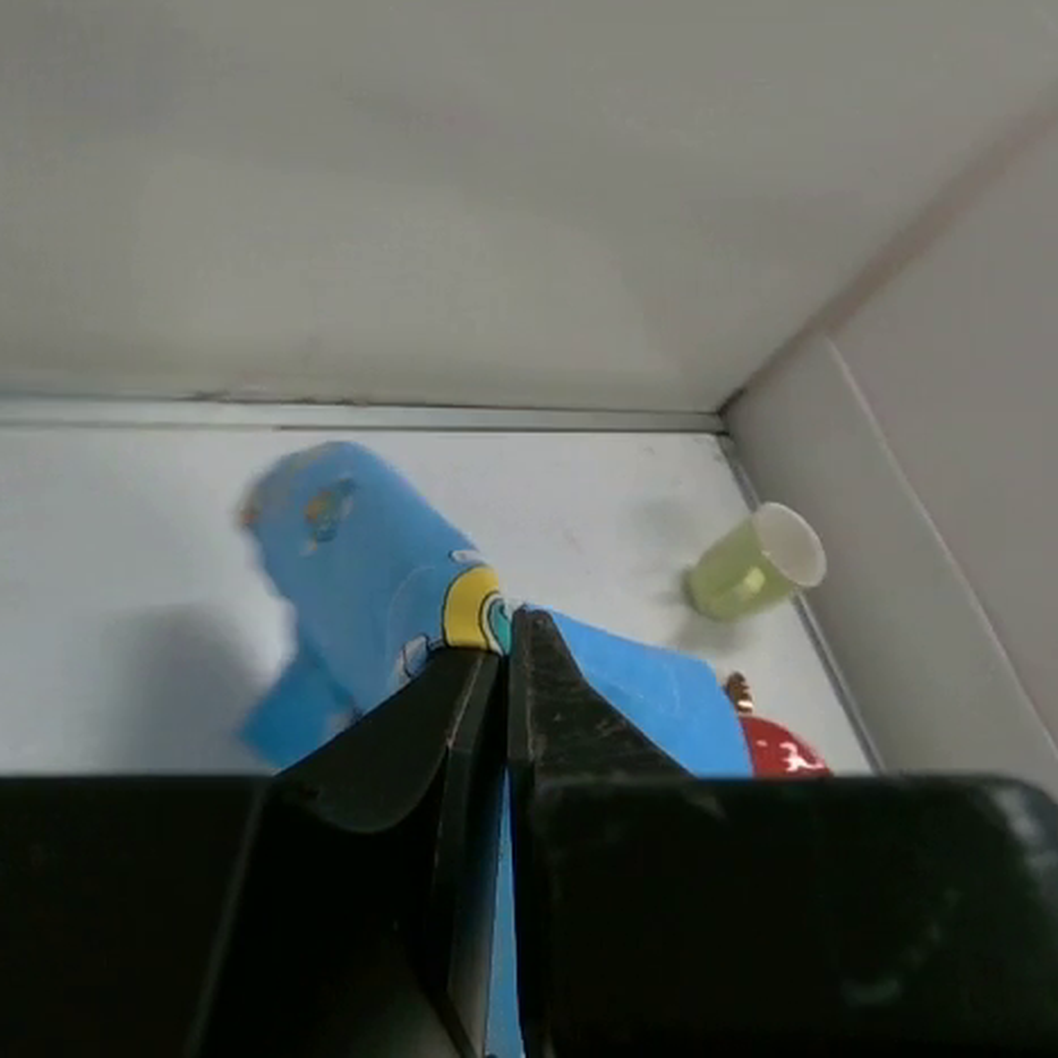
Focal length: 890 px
Q1. I'd like to know the width of the cup.
A1. About 72 millimeters.

Q2. How far does the cup extend at its longest?
A2. I'd put the cup at 123 millimeters.

Q3. From the camera, how far is the cup?
A3. 760 millimeters or so.

